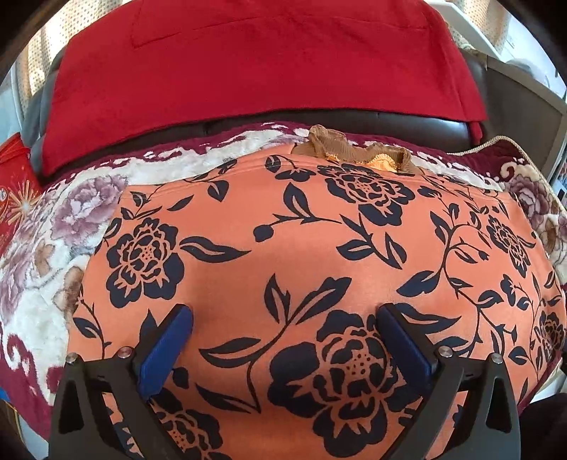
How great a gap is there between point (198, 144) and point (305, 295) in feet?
0.97

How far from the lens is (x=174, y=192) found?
0.17 m

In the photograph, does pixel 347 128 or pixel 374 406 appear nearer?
pixel 374 406

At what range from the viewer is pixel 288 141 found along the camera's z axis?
232 millimetres

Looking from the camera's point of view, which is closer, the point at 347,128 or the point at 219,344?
the point at 219,344

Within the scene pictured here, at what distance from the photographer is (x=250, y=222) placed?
0.410ft

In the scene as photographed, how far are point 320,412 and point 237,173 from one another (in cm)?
16.6

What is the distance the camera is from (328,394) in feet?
0.24

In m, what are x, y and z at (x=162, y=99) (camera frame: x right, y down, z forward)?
(-0.227, -0.270, 0.298)

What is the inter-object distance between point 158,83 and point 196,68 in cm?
8.3

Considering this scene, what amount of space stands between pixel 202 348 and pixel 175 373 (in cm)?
2.2

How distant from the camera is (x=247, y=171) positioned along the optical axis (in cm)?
16.3

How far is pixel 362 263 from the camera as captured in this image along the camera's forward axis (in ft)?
0.35

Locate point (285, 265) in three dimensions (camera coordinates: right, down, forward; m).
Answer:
(0.001, 0.011, 0.106)

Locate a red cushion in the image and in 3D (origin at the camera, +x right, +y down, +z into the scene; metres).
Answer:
(262, 71), at (-0.036, -0.306, 0.298)

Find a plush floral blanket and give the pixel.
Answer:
(46, 255)

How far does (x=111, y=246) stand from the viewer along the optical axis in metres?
0.13

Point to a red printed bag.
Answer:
[13, 187]

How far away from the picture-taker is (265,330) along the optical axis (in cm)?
9.0

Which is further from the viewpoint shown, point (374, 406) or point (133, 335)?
point (133, 335)
